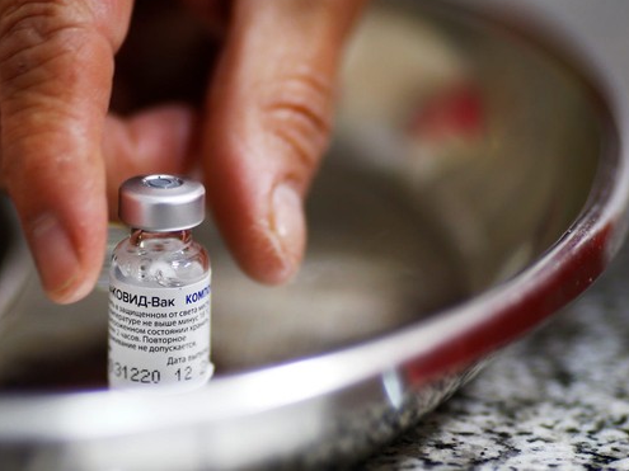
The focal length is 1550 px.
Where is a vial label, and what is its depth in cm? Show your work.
Position in the image: (160, 337)
Endpoints: (127, 387), (209, 272)
Size in pixels = sqrt((209 - 127)^2 + (387 - 272)^2) = 141 px
Real size ≈ 2.2 cm
Depth = focal length * real size / size in pixels = 1550 * 2.2 / 141 = 24.2 cm
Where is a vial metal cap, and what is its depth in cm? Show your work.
Position in the image: (162, 202)
Endpoints: (117, 202), (203, 203)
Size in pixels = sqrt((203 - 117)^2 + (203 - 202)^2) = 86 px
Real size ≈ 1.3 cm
Depth = focal length * real size / size in pixels = 1550 * 1.3 / 86 = 23.4 cm
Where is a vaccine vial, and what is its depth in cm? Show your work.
Position in the image: (160, 288)
Endpoints: (158, 387), (160, 174)
Size in pixels = sqrt((160 - 158)^2 + (387 - 174)^2) = 213 px
Real size ≈ 3.3 cm
Depth = focal length * real size / size in pixels = 1550 * 3.3 / 213 = 24.0 cm
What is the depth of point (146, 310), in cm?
23.6
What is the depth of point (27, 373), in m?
0.279
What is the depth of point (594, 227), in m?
0.241
